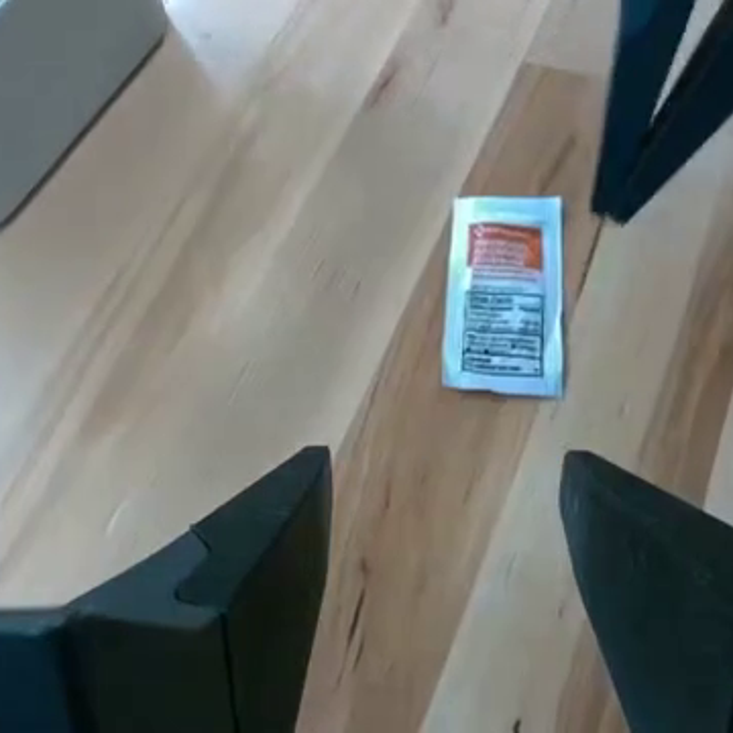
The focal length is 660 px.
Along its own axes, the gripper should go toward the white packet by 1.9 centimeters to the right and 0.1 centimeters up.
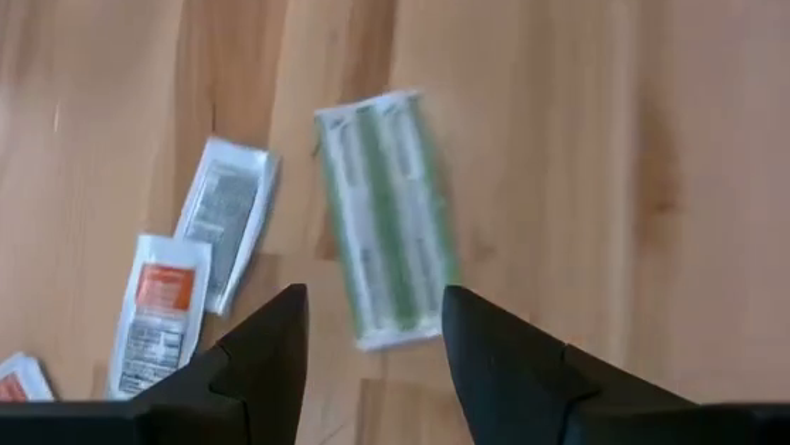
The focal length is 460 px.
Along its own axes, the gripper should go toward the barcode @ (153, 342) by 7.9 centimeters to the left and 4.1 centimeters down.
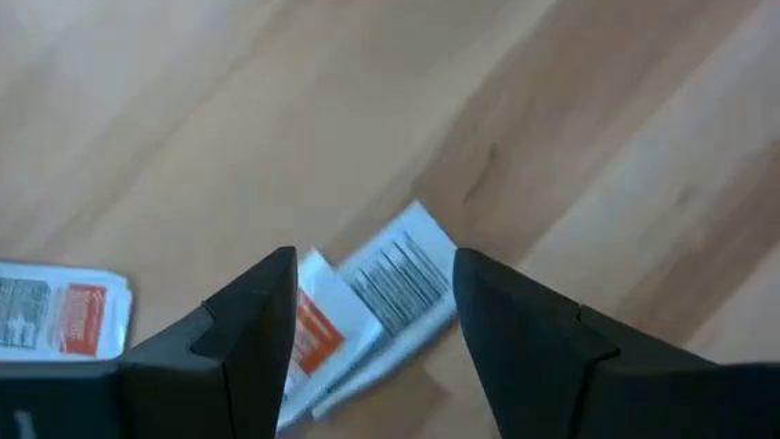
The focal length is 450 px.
Along its own axes, the gripper should go toward the white packet @ (40, 313) by 11.2 centimeters to the left and 3.4 centimeters down.
